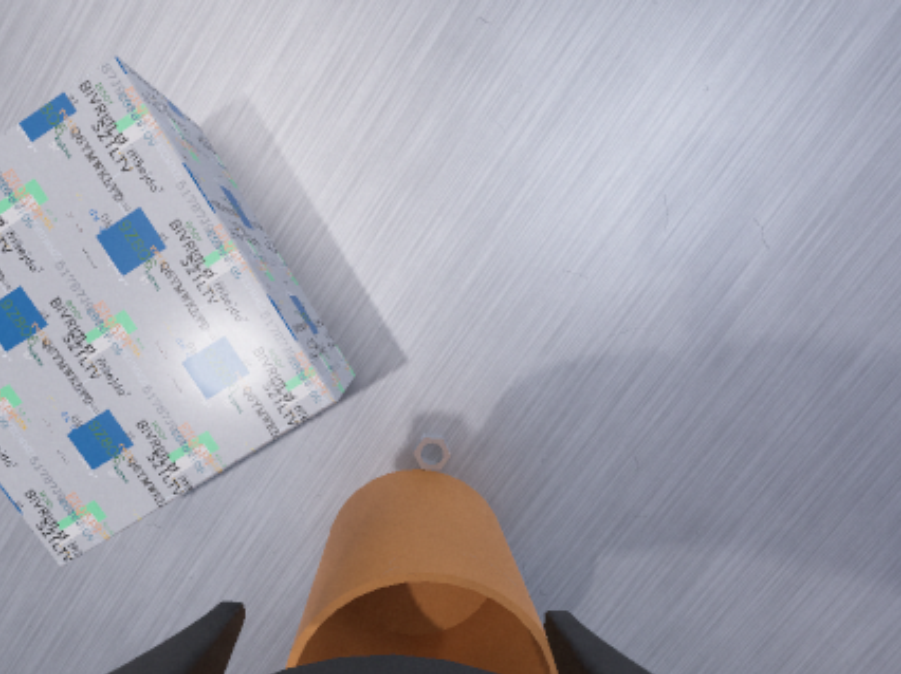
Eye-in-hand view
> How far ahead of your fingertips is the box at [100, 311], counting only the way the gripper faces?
5.6 centimeters.
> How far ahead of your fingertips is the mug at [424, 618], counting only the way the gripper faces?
12.8 centimeters.
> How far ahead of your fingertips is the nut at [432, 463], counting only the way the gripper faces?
12.6 centimeters.
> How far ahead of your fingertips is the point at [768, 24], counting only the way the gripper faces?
13.3 centimeters.
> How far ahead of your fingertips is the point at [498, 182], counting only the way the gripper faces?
13.3 centimeters.
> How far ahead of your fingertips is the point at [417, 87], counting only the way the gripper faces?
13.3 centimeters.
